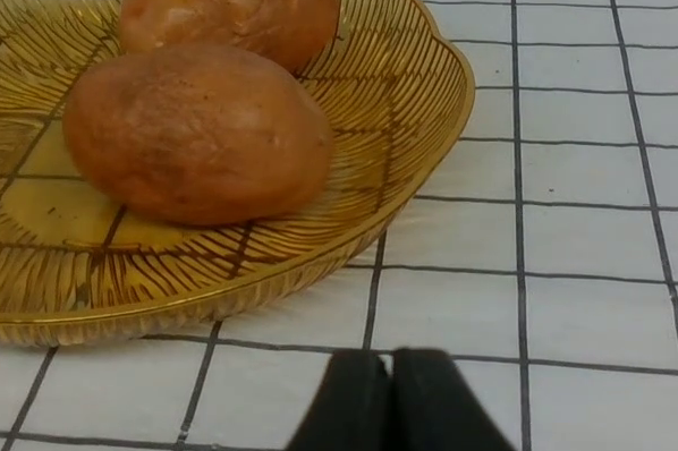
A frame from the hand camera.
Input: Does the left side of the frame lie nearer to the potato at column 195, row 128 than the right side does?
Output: yes
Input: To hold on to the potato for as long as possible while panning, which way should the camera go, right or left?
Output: left
